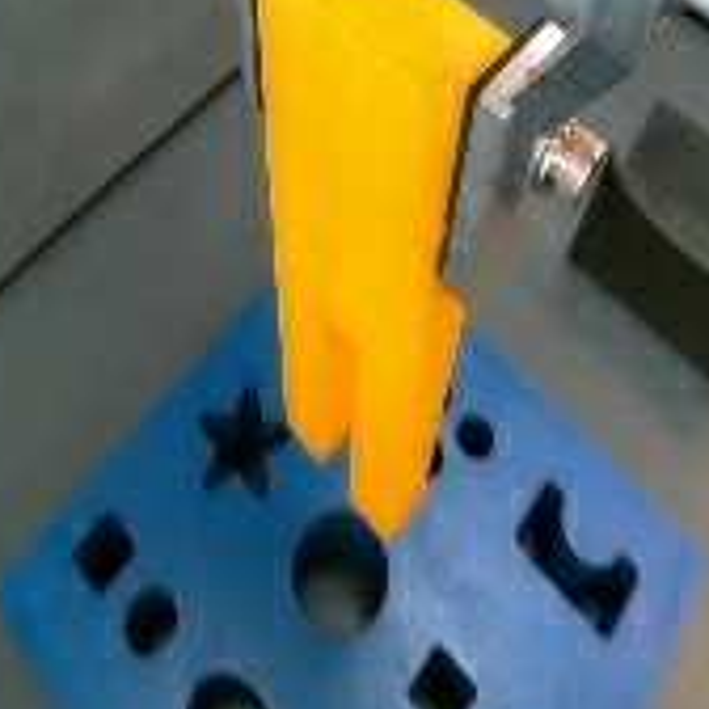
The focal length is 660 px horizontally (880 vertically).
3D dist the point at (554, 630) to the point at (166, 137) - 13.3 in
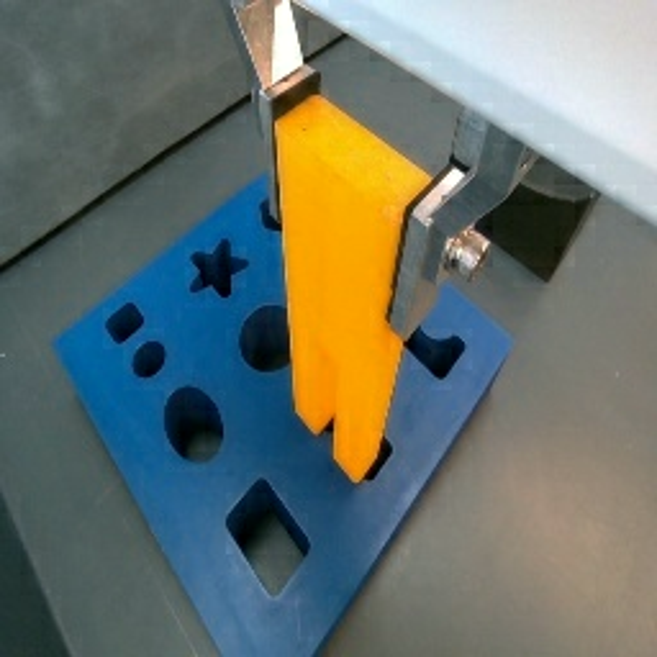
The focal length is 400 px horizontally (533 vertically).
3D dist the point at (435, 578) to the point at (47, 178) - 16.6 in
